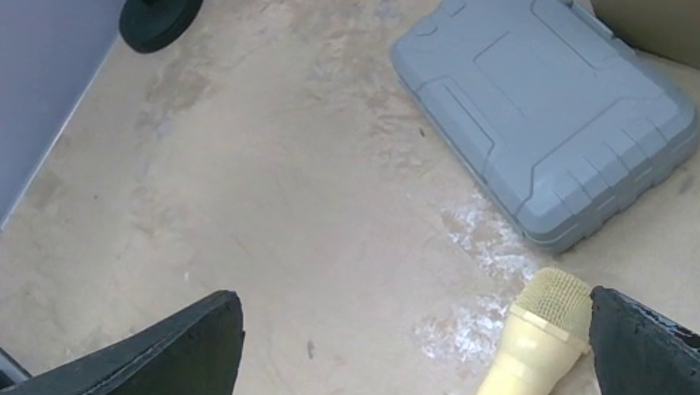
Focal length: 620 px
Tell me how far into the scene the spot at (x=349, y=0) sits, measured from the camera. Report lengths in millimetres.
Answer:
~568 mm
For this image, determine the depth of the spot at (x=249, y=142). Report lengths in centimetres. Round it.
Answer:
~56 cm
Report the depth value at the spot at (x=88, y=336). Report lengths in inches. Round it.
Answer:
~22 in
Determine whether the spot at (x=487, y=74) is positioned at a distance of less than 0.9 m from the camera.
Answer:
Yes
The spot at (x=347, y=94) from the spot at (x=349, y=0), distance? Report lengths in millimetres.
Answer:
~103 mm
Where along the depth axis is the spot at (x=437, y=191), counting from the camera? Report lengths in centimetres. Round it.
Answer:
~44 cm
